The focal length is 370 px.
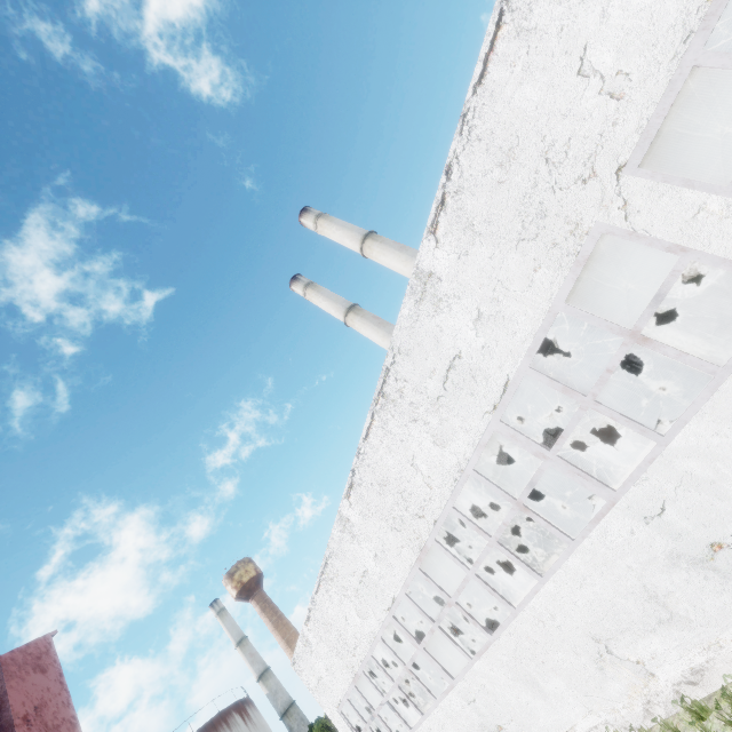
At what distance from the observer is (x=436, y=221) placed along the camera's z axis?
7.16 m

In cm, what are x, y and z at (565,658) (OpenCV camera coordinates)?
(426, 624, 782)

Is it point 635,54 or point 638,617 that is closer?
point 635,54

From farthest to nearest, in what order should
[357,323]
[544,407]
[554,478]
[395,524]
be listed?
[357,323], [544,407], [554,478], [395,524]

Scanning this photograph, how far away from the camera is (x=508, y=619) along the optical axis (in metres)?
8.56

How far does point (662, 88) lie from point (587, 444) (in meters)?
10.8

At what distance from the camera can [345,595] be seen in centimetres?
1268

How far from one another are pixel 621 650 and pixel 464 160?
31.6 ft

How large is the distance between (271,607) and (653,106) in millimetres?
94433

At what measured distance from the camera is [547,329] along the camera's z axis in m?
6.42

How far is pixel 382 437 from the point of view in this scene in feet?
31.5

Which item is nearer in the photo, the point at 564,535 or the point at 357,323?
the point at 564,535

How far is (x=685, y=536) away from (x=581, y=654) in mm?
3704

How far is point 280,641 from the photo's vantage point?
74.1 meters

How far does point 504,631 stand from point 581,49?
11.3 metres

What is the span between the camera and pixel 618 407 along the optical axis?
11953mm

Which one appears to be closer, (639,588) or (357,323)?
(639,588)

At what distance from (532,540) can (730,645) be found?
408 inches

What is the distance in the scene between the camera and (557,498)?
1872 centimetres

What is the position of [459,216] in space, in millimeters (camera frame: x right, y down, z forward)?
(1745, -2794, 6852)

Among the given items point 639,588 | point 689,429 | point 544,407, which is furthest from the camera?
point 544,407

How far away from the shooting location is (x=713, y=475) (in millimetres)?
5441

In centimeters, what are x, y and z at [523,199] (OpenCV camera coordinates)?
(262, -278, 611)
